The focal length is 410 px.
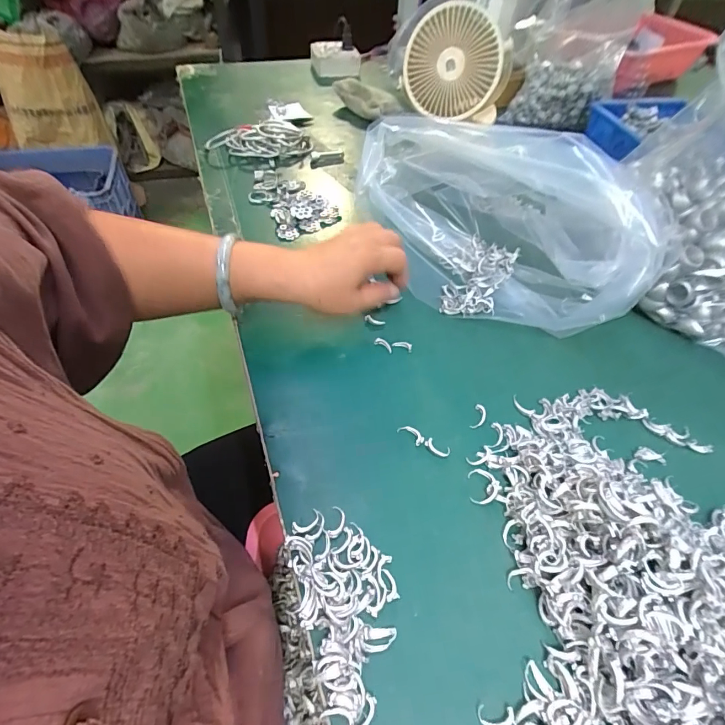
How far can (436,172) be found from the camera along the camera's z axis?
1.569 feet

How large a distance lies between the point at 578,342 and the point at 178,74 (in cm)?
81.3

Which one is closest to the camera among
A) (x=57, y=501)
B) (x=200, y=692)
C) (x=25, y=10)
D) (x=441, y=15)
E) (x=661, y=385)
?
(x=57, y=501)

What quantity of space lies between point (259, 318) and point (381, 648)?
29.6cm

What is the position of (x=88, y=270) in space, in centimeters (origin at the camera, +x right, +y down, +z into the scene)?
(-19.7, -6.6, 29.5)

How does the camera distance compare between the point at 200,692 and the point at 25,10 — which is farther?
the point at 25,10

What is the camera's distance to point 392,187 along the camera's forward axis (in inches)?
18.71

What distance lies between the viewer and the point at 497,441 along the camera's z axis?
0.340 meters

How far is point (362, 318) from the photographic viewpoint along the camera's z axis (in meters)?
0.418

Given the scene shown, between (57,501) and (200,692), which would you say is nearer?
(57,501)

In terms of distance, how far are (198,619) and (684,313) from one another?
49.9 cm

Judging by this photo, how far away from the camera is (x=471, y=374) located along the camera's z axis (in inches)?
15.22

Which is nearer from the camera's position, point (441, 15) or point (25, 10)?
point (441, 15)

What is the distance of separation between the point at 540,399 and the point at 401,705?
0.251 metres

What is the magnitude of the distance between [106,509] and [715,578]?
31.6 cm

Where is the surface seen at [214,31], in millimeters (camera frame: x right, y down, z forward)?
(-512, -1143, 1419)

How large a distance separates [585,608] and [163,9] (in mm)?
1777

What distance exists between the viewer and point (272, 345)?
1.300 ft

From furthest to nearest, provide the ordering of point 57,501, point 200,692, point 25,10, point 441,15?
point 25,10, point 441,15, point 200,692, point 57,501

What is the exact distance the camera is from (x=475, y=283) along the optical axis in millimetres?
453

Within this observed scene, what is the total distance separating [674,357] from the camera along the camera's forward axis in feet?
1.383

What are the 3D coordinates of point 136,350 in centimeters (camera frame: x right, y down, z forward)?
(-72.4, -4.0, 131.6)

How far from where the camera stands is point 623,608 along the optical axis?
233mm
